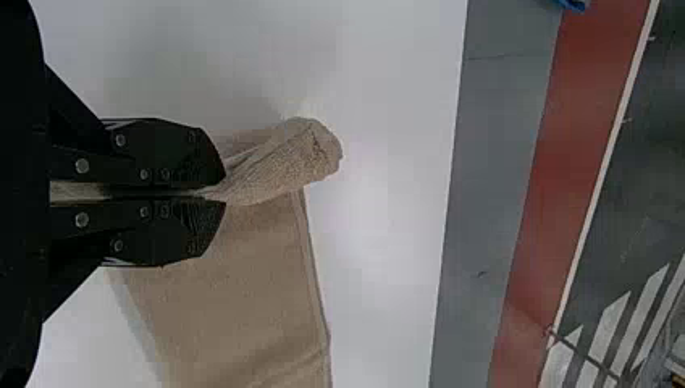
Q1. From the camera, how far is pixel (x=566, y=109)?
A: 1.27 meters
B: 1.98 meters
A1. B

Q2. For this image, determine the depth of pixel (x=556, y=194).
A: 1.09 meters
B: 1.57 meters
C: 2.26 meters
D: 3.26 meters
A2. C

Q3. please estimate depth for pixel (x=395, y=286)
A: 0.48 meters
B: 3.30 meters
C: 1.73 meters
D: 0.91 meters
A3. A

Q4. From the camera, how far is pixel (x=235, y=37)?
A: 0.16 meters
B: 0.28 meters
C: 0.82 meters
D: 0.48 meters
A4. B

Q5. Tell me how far it is between pixel (x=235, y=37) and pixel (x=566, y=109).
A: 1.42 meters
B: 0.92 meters
C: 0.59 meters
D: 2.20 meters
A5. D

Q6. Looking at this photo, what's the depth of pixel (x=501, y=314)?
A: 1.52 meters
B: 3.99 meters
C: 2.46 meters
A6. C

Q7. How far is pixel (x=508, y=295) from where the picture was taken?
A: 4.66 meters
B: 0.65 meters
C: 2.42 meters
D: 1.25 meters
A7. C

